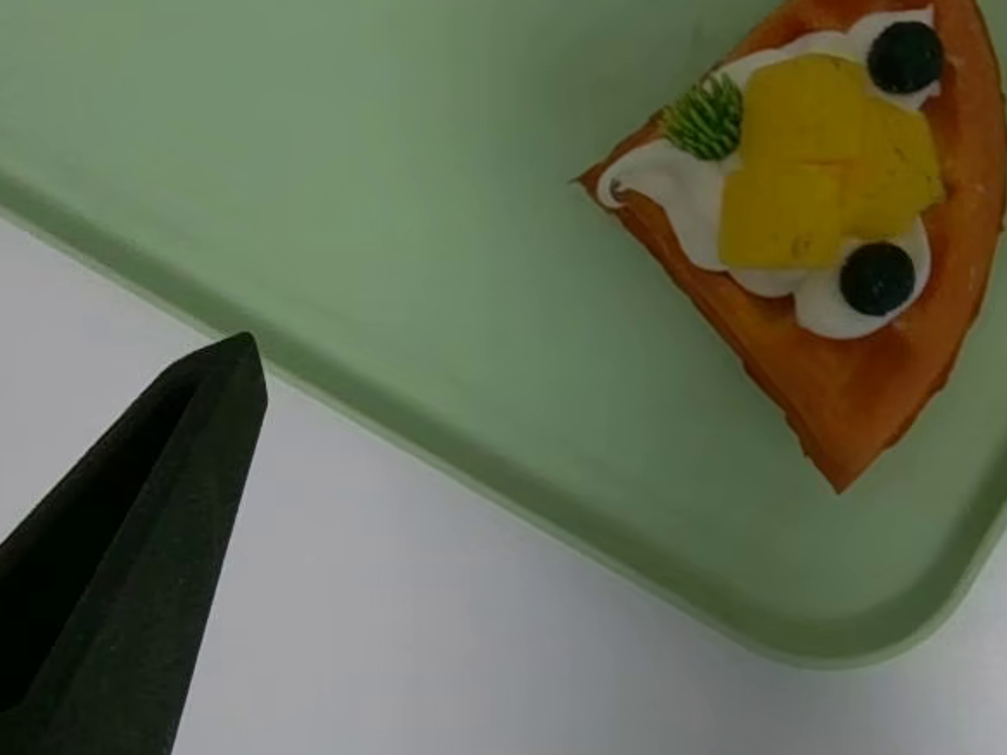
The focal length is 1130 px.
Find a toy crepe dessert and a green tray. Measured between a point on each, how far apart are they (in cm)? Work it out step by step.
Toy crepe dessert: at (807, 189), depth: about 19.5 cm
Green tray: at (261, 25), depth: about 28.0 cm
Offset across the image: about 13.4 cm
Depth offset = 28.0 - 19.5 = 8.5 cm
Distance = sqrt(offset across the image^2 + depth offset^2) = sqrt(13.4^2 + 8.5^2) = 15.9 cm
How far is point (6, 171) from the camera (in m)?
0.305
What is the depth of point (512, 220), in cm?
26.8
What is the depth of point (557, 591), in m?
0.277
